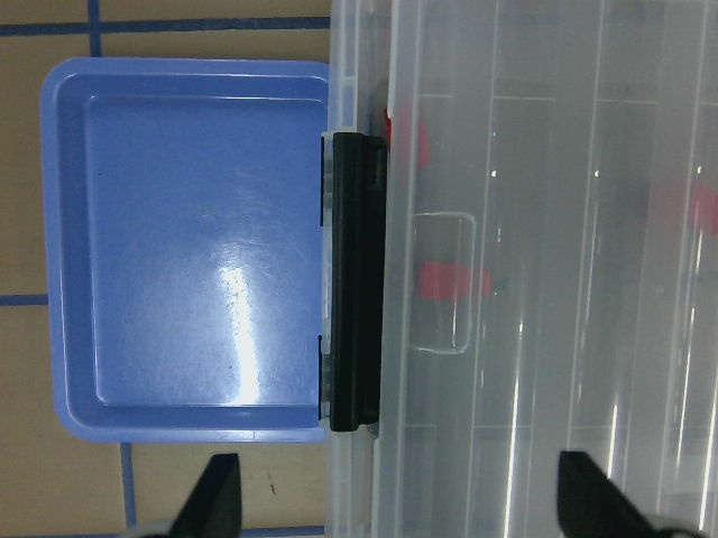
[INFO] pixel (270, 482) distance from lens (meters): 0.497
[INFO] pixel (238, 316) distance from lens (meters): 0.480
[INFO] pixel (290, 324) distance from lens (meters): 0.483
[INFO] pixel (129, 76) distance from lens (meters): 0.436
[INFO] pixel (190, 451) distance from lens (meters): 0.491
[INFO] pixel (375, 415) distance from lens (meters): 0.327
